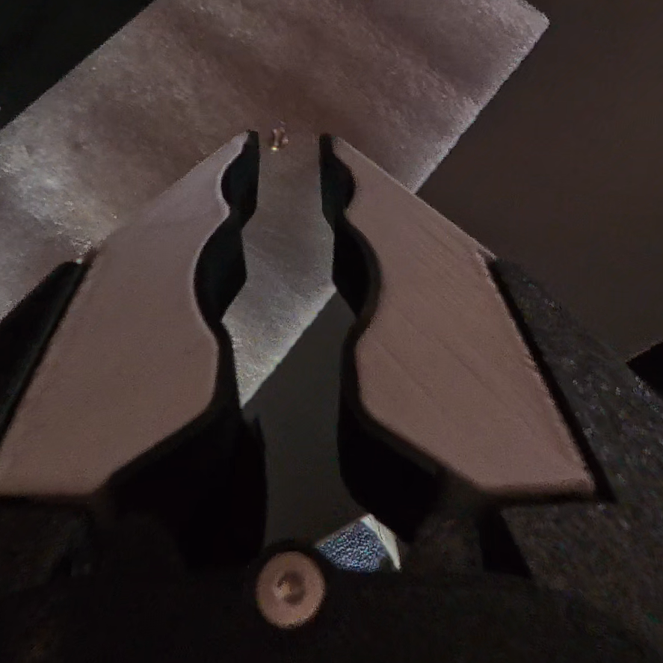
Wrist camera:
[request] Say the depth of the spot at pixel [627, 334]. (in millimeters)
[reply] About 158 mm
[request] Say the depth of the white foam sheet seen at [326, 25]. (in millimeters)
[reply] About 153 mm
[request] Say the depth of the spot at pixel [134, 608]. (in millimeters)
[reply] About 56 mm
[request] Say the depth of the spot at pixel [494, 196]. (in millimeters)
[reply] About 157 mm
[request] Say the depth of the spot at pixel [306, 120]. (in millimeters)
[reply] About 151 mm
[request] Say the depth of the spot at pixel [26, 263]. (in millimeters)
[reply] About 144 mm
